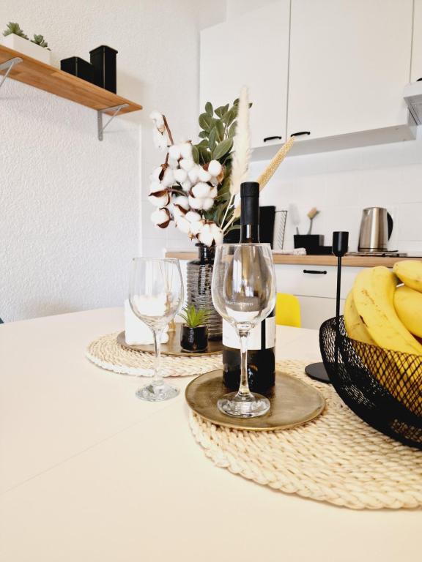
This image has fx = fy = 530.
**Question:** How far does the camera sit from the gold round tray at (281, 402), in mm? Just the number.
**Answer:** 712

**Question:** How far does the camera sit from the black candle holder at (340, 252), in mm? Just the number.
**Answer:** 807

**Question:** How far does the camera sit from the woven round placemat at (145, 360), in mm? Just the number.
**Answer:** 908

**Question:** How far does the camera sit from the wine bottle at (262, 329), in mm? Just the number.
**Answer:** 748

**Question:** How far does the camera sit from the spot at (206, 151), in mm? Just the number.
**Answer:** 1072

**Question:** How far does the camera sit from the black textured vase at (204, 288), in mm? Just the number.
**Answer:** 1058

